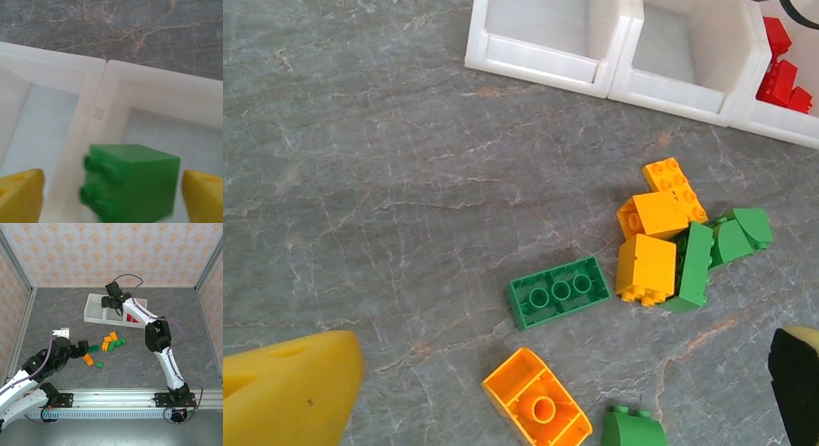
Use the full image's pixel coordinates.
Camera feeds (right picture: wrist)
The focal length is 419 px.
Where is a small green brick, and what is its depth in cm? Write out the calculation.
Pixel: (631, 430)
Edges: (602, 426), (661, 426)
Size in pixels = 661 − 602 = 59 px
Physical size ≈ 3.6 cm
Distance from the camera = focal length × physical size / size in pixels = 419 × 3.6 / 59 = 25.6 cm
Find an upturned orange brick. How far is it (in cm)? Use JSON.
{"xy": [536, 407], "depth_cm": 23.5}
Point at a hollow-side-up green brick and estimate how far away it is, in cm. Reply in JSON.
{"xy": [558, 291], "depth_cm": 28.4}
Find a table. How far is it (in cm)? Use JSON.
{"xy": [361, 174], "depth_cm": 29.4}
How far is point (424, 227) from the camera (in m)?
0.291
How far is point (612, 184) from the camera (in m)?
0.352
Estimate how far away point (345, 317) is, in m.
0.253
